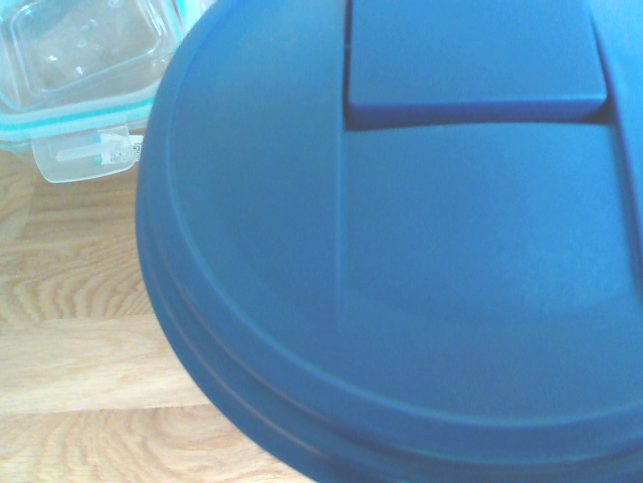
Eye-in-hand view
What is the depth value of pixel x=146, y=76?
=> Roughly 12.8 inches
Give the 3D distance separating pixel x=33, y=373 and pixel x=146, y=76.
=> Roughly 6.5 inches
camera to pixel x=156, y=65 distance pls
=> Roughly 12.9 inches
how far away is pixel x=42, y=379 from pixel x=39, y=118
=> Roughly 5.2 inches
